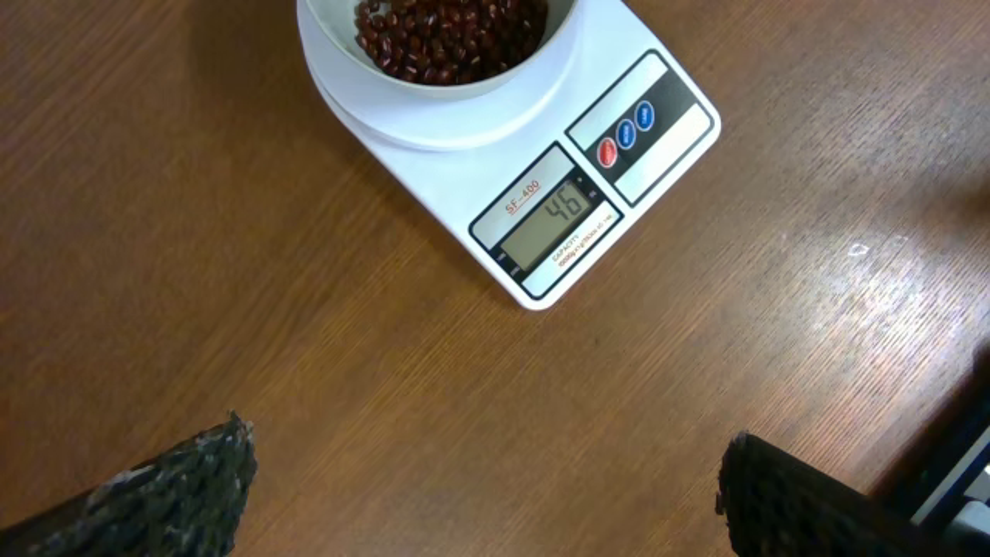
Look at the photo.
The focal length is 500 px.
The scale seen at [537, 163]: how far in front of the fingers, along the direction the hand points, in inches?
7.8 in
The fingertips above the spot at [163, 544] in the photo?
yes
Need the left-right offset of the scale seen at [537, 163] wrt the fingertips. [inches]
right by 0.9 in
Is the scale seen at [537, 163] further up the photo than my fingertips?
yes
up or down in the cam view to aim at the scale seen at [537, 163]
up
